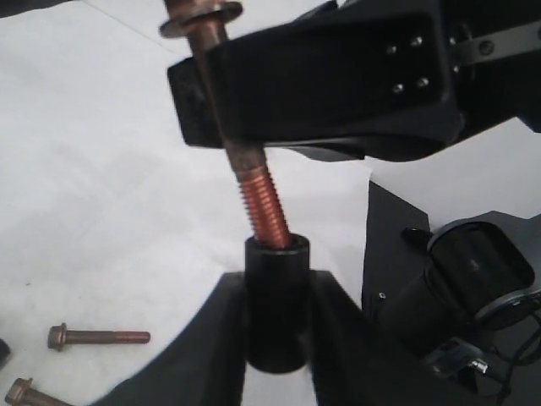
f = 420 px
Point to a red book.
no red book in view
The spot at 104,23 to the black sleeve at 276,317, how far? [inches]
roughly 25.7 in
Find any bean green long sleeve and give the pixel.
not found
